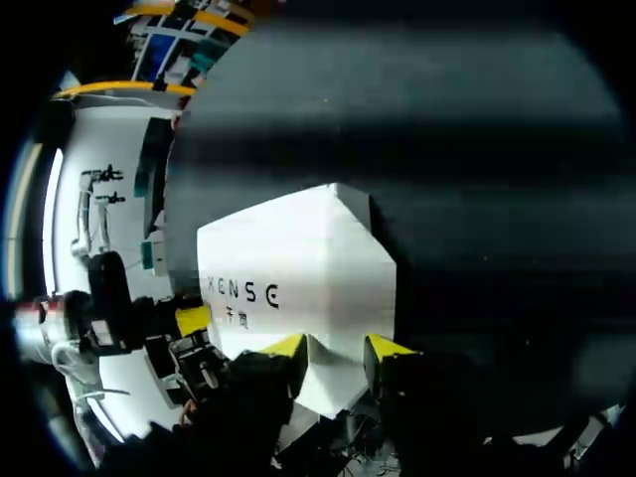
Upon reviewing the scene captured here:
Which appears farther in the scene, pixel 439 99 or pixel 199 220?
pixel 199 220

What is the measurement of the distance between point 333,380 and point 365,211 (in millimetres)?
98

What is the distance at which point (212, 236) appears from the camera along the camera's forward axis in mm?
176

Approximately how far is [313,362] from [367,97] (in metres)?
0.183

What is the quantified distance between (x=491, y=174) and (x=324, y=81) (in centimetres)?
16.0

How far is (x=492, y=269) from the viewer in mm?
93

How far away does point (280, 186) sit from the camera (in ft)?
0.595

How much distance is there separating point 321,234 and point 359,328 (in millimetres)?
52

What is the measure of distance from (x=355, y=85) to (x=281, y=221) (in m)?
0.128

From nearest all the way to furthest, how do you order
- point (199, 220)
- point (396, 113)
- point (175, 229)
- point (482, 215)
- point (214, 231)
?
point (482, 215), point (396, 113), point (214, 231), point (199, 220), point (175, 229)

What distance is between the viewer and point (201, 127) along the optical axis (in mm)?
322

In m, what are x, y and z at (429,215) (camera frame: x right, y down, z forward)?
(0.058, -0.024, 0.112)

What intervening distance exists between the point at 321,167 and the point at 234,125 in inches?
7.65

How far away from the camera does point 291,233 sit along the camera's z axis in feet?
0.356

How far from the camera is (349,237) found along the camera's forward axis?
0.100 meters

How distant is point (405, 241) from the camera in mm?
123

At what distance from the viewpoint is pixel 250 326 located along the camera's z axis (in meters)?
0.142

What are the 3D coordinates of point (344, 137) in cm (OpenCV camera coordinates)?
(0.9, -8.8, 13.9)

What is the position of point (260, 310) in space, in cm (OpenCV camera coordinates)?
(-4.8, 3.7, 13.1)

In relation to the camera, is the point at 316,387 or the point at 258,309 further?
the point at 258,309

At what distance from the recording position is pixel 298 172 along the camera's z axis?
0.168 metres

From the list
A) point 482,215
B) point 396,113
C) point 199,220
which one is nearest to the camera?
point 482,215
